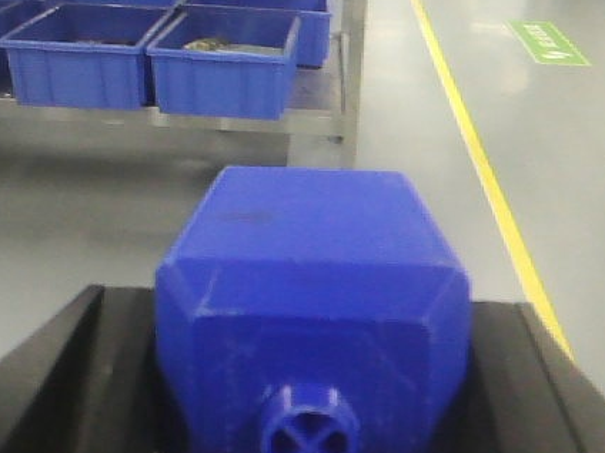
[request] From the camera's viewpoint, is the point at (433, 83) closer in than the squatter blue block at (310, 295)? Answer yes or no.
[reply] No
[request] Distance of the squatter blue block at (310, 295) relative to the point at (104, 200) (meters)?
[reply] The distance separating the point at (104, 200) and the squatter blue block at (310, 295) is roughly 2.124 meters.
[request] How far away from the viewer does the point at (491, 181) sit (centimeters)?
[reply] The range from the camera to the point at (491, 181) is 236.2 centimeters.
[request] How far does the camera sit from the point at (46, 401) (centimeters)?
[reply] The depth of the point at (46, 401) is 8.5 centimeters.
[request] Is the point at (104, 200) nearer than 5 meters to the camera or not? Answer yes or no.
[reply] Yes
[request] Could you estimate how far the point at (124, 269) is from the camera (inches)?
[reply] Relative to the camera, the point at (124, 269) sits at a depth of 71.6 inches.
